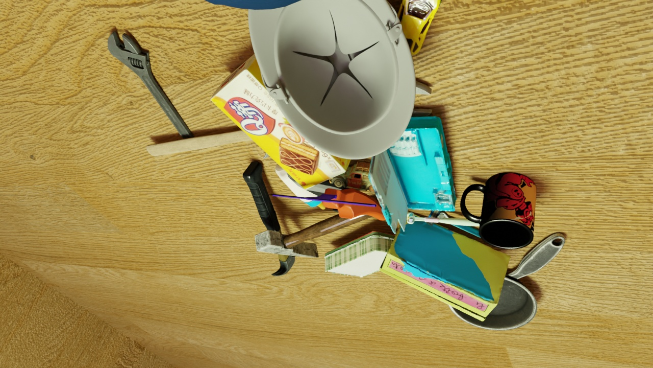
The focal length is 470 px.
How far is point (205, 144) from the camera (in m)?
0.918
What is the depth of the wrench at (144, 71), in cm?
88.6
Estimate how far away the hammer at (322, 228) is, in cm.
101.1
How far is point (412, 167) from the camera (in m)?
0.720
